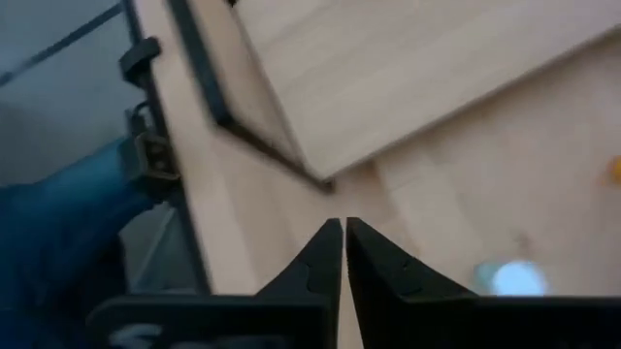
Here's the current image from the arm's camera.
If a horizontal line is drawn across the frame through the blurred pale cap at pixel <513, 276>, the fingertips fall above it.
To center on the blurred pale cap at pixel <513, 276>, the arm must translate right.
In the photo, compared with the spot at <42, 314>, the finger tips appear higher.
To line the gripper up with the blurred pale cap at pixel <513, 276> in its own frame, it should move 0.106 metres right and 0.062 metres down.
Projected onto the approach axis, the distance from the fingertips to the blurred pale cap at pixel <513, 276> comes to 0.053 metres.
